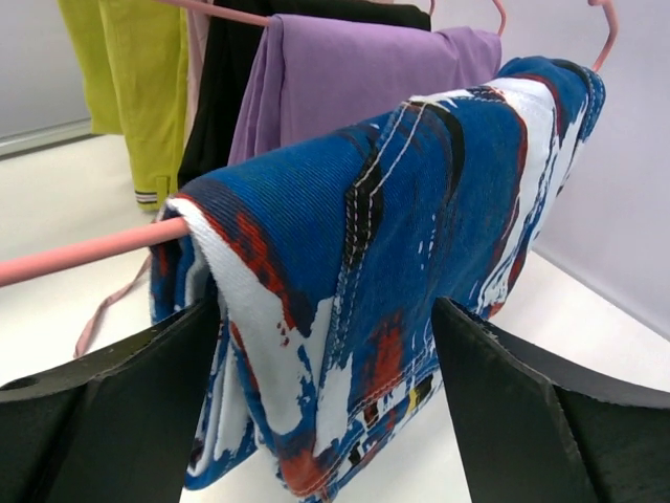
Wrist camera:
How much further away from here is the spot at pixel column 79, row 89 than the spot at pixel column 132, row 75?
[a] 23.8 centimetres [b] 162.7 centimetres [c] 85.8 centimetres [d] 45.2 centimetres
[a] 23.8 centimetres
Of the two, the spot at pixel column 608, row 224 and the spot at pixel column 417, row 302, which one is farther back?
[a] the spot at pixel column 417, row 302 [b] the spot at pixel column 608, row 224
[b] the spot at pixel column 608, row 224
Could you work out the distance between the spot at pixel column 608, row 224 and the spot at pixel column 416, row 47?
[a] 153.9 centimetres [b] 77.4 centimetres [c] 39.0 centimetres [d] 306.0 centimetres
[c] 39.0 centimetres
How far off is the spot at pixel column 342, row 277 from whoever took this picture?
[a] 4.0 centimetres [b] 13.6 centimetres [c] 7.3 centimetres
[b] 13.6 centimetres
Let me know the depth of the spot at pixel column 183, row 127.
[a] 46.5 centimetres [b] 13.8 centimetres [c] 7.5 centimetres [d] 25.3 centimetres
[a] 46.5 centimetres
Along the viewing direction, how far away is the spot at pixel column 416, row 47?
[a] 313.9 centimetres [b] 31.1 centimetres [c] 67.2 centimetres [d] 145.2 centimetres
[b] 31.1 centimetres
